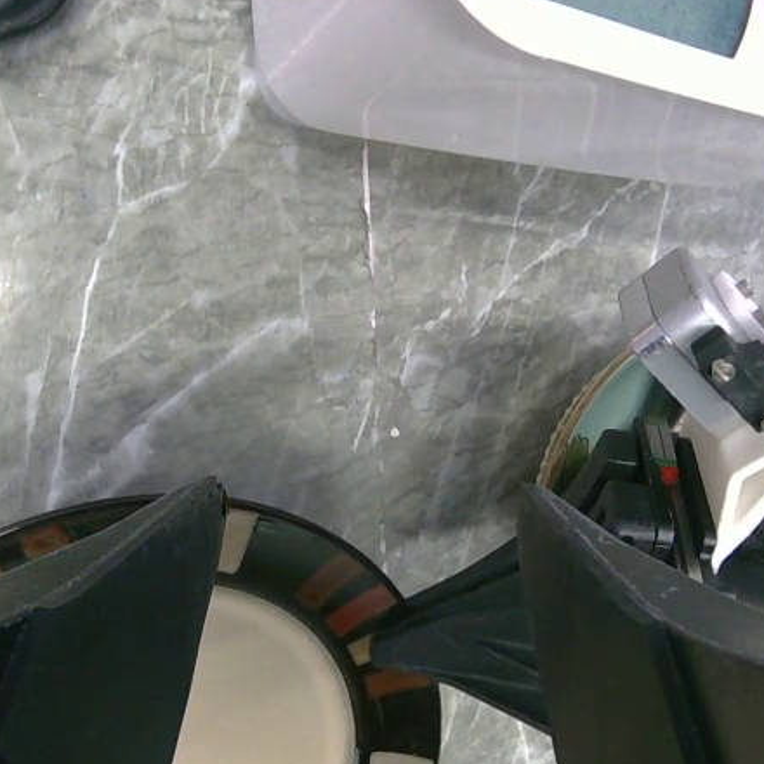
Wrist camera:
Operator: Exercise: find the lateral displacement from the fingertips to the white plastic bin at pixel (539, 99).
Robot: 5.2cm to the right
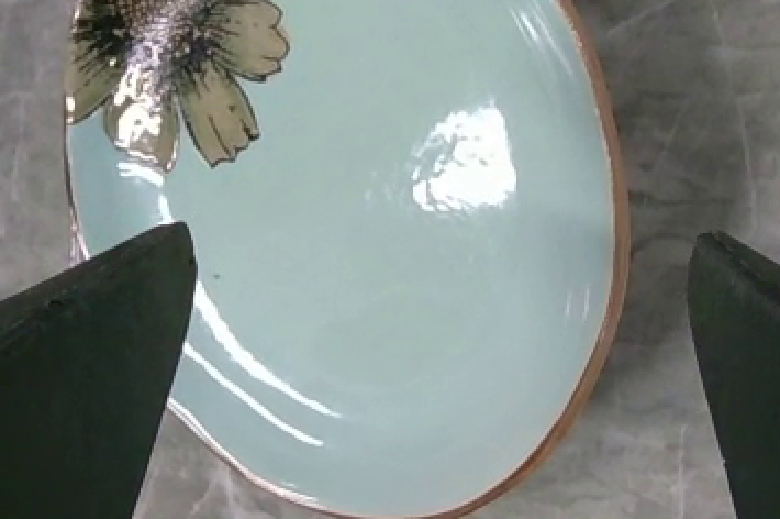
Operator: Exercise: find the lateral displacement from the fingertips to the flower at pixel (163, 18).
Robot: 9.1cm to the left
